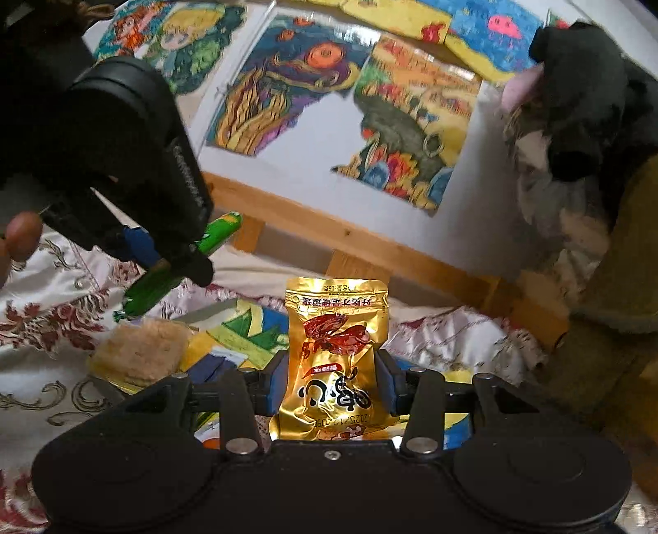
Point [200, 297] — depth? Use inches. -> about 16.2 in
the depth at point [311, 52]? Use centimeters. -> about 53.8 cm
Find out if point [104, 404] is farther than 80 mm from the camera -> yes
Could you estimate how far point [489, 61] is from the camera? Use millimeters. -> about 521 mm
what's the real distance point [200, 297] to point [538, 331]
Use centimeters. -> about 54.2 cm
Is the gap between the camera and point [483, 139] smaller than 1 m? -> yes
